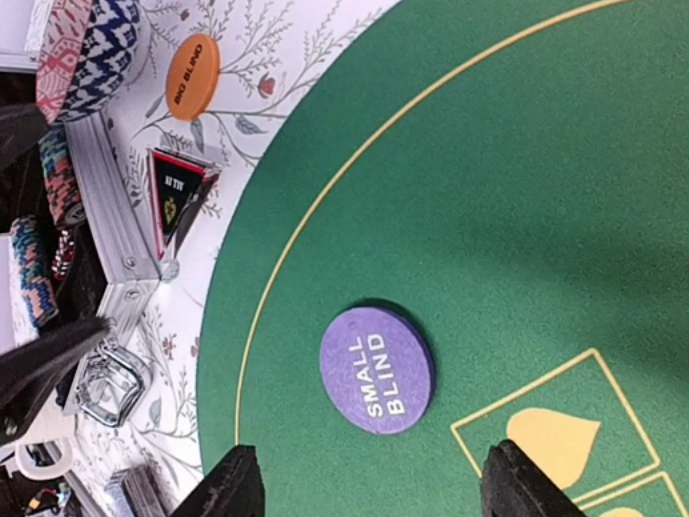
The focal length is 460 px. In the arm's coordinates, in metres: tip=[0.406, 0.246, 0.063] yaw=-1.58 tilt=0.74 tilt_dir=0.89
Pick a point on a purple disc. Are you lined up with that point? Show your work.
Purple disc: pixel (373, 356)
Spot straight below the gripper: (468, 394)
Error right in the picture ≈ -0.033 m
Error up in the picture ≈ 0.010 m
Picture right, in the arm's axes = (cos(yaw), sin(yaw)) = (cos(-1.58), sin(-1.58)) = (-0.009, -1.000)
Picture up, in the arm's axes = (-sin(yaw), cos(yaw)) = (1.000, -0.009)
Move = error right × picture right + error up × picture up = -0.033 × (-0.009, -1.000) + 0.010 × (1.000, -0.009) = (0.010, 0.033) m
Goal = tip + move = (0.406, 0.246) + (0.010, 0.033) = (0.416, 0.279) m
Distance to move = √(0.010² + 0.033²) = 0.034 m
Lined up (within 0.02 m)? 0.034 ≥ 0.02, so no
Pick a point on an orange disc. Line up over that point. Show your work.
Orange disc: pixel (193, 72)
Spot straight below the gripper: (468, 394)
Error right in the picture ≈ -0.143 m
Error up in the picture ≈ 0.138 m
Picture right, in the arm's axes = (cos(yaw), sin(yaw)) = (cos(-1.58), sin(-1.58)) = (-0.009, -1.000)
Picture up, in the arm's axes = (-sin(yaw), cos(yaw)) = (1.000, -0.009)
Move = error right × picture right + error up × picture up = -0.143 × (-0.009, -1.000) + 0.138 × (1.000, -0.009) = (0.139, 0.142) m
Goal = tip + move = (0.406, 0.246) + (0.139, 0.142) = (0.545, 0.388) m
Distance to move = √(0.139² + 0.142²) = 0.199 m
Lined up before moving (within 0.02 m)? 0.199 ≥ 0.02, so no
